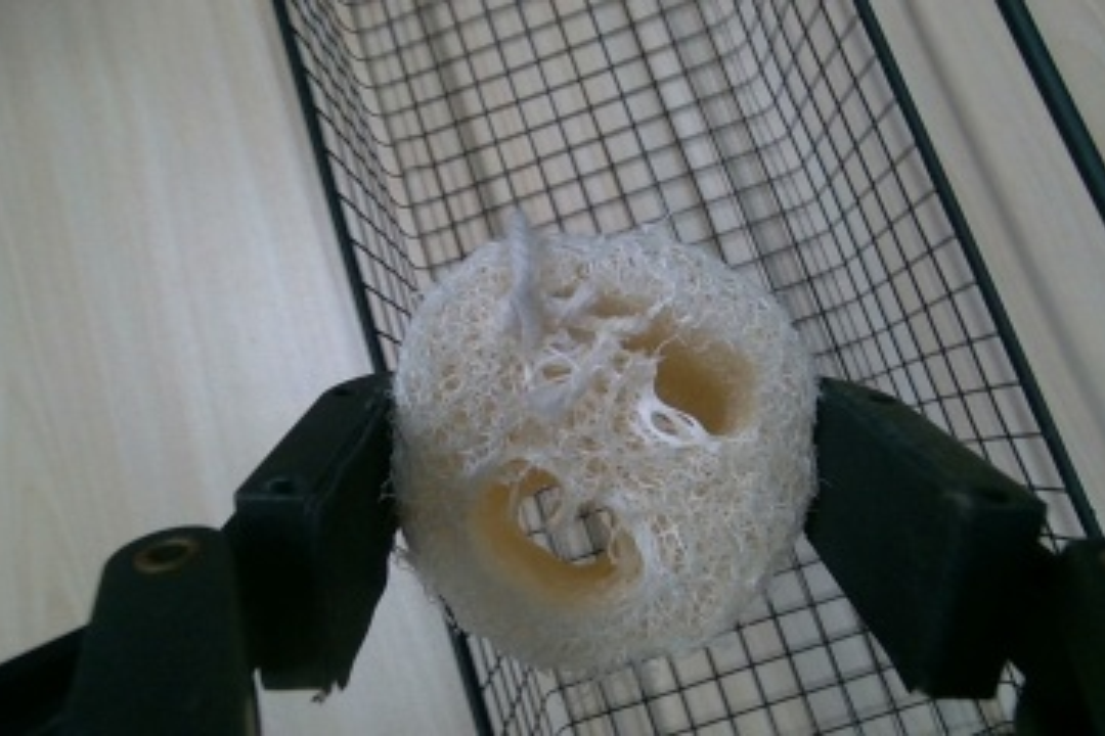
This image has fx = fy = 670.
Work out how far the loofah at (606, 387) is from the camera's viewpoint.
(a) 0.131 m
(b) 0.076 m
(b) 0.076 m
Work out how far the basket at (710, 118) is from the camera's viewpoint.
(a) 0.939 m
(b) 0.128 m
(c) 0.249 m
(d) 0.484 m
(c) 0.249 m
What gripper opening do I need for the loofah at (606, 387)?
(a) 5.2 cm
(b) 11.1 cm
(a) 5.2 cm
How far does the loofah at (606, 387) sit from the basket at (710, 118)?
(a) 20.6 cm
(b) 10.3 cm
(a) 20.6 cm
